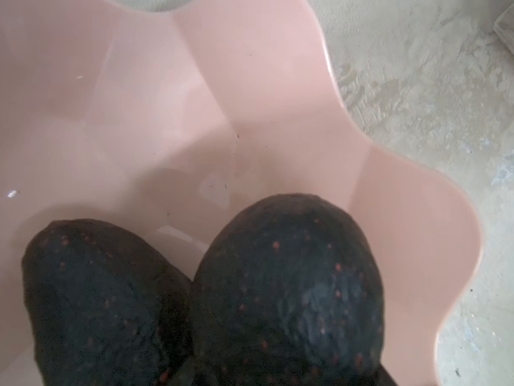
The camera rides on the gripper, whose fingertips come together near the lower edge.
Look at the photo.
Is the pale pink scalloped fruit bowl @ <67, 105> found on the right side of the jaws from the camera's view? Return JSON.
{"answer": false}
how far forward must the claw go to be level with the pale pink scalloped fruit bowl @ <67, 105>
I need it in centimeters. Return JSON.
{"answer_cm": 6.7}
